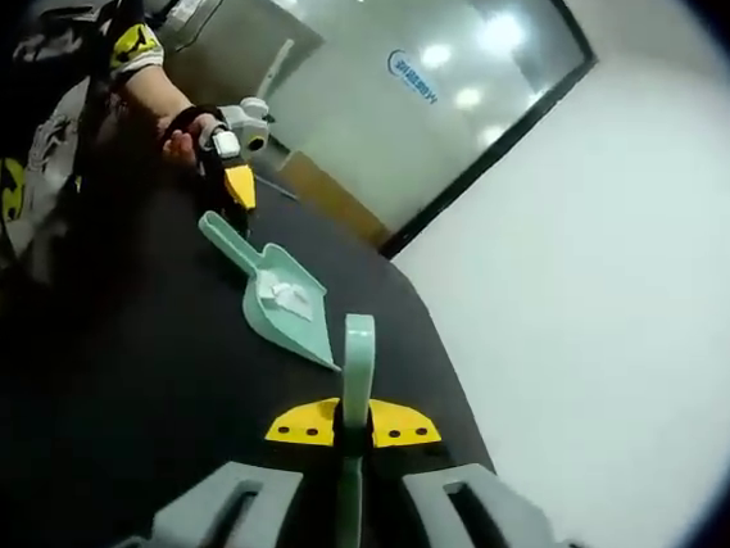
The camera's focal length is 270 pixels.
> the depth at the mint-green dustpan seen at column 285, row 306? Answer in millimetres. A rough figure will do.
292 mm
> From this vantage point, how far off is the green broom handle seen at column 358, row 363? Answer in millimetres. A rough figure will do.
83 mm
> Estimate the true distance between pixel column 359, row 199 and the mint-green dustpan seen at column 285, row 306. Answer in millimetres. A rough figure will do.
823 mm
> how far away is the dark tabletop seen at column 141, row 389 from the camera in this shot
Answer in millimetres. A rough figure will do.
114 mm
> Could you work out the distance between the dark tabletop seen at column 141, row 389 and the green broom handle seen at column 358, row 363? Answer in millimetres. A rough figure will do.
147 mm
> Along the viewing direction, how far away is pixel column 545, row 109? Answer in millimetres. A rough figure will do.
831 mm
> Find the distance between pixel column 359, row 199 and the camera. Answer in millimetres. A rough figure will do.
1042 mm
